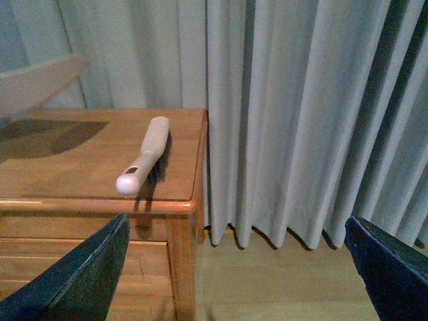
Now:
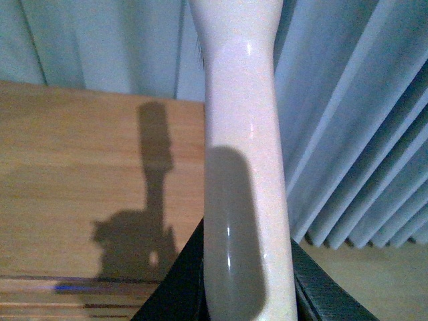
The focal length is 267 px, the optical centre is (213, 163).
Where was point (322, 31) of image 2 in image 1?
[285, 34]
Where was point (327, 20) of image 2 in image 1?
[287, 26]
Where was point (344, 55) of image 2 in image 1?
[307, 50]
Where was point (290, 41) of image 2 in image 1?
[259, 44]
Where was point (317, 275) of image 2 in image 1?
on the gripper
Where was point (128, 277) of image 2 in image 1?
hidden
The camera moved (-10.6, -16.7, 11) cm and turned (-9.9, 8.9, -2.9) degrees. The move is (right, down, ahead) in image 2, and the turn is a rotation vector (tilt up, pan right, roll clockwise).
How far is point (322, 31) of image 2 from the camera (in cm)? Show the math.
Same point in image 1: (285, 34)
Lens distortion: small
Without the rotation = (285, 34) rotated by (9.9, -8.9, 2.9) degrees = (255, -20)
Shift in x = 255 - 322 = -67 px
Pixels from centre = 255 - 213 = 42 px
Depth = (focal length * move right - pixels from centre * move ahead) / shift = (267 * (-10.6) - 42 * 11) / (-67) = (-2830.2 - 462) / (-67) = -3292.2 / (-67) = 49.1 cm
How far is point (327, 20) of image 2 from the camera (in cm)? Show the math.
Same point in image 1: (287, 26)
Lens distortion: small
Without the rotation = (287, 26) rotated by (9.9, -8.9, 2.9) degrees = (258, -29)
Shift in x = 258 - 327 = -69 px
Pixels from centre = 258 - 213 = 45 px
Depth = (focal length * move right - pixels from centre * move ahead) / shift = (267 * (-10.6) - 45 * 11) / (-69) = (-2830.2 - 495) / (-69) = -3325.2 / (-69) = 48.2 cm
